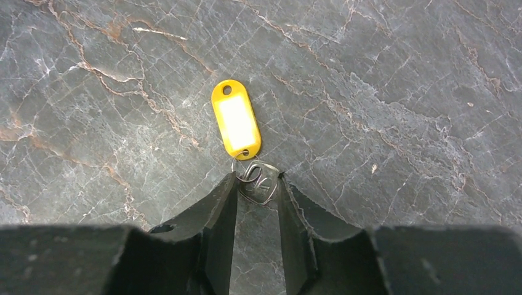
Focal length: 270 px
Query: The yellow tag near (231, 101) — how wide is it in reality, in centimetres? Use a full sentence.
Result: The width across the yellow tag near (231, 101) works out to 2.0 cm.
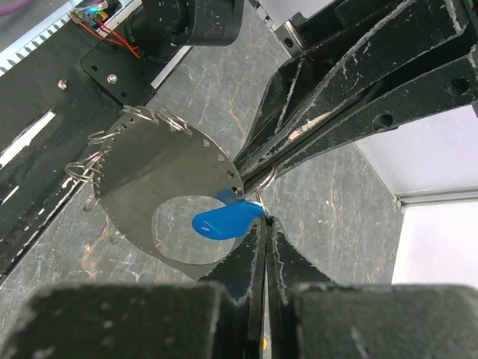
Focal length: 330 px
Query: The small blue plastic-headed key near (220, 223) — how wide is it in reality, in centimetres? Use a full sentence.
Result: The width across the small blue plastic-headed key near (220, 223) works out to 1.7 cm.
